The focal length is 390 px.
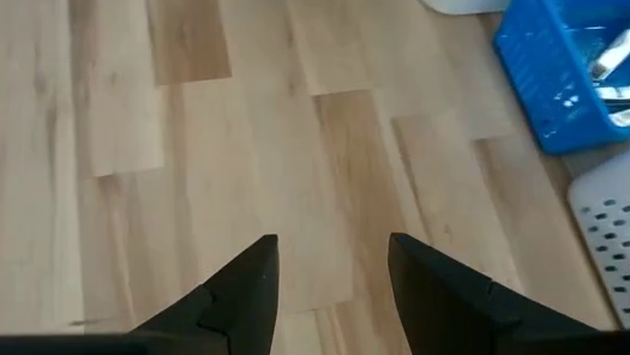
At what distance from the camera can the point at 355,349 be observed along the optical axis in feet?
0.616

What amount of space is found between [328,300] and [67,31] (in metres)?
0.211

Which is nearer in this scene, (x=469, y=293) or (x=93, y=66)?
(x=469, y=293)

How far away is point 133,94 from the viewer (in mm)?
214

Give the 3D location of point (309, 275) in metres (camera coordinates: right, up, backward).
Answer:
(-0.003, -0.050, -0.197)

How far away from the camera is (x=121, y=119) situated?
8.17 inches

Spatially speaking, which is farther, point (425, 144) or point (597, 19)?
point (597, 19)

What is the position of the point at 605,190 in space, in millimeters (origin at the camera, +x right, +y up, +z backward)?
(153, -7, -207)

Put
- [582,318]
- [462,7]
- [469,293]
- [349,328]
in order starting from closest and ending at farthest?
1. [469,293]
2. [349,328]
3. [582,318]
4. [462,7]

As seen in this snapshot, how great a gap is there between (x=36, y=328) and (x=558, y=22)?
0.296 metres

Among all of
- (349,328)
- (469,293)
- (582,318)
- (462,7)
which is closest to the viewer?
(469,293)

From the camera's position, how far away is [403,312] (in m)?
0.094

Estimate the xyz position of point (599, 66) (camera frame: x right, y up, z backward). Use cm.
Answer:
(19.2, 7.5, -26.7)

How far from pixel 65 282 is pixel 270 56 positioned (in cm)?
16.4

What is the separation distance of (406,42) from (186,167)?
16.3cm

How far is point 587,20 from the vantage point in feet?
0.916

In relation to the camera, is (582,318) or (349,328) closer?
(349,328)

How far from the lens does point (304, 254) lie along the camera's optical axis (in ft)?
0.655

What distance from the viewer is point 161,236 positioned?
0.191m

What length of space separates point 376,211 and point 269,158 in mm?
66

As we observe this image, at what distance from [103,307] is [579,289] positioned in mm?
249

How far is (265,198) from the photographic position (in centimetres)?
20.7

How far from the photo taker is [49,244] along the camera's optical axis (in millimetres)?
180
